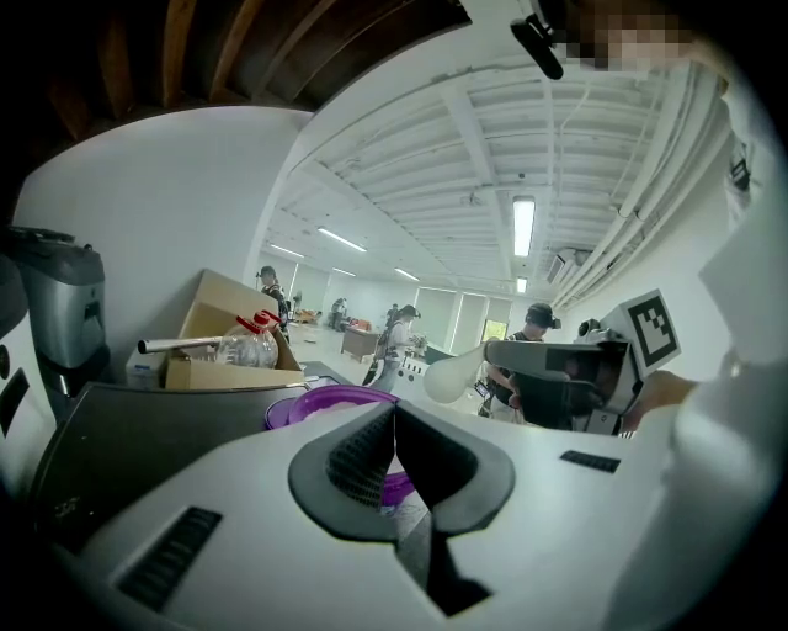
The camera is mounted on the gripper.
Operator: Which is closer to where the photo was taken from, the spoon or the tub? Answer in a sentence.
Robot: In this photo, of the spoon and the tub, the one closer to the camera is the spoon.
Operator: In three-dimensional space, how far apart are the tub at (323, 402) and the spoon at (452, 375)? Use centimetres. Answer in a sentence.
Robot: Between the tub and the spoon, the distance is 17.2 cm.
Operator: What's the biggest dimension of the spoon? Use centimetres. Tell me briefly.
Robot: Physically, the spoon is about 6.2 cm in length.
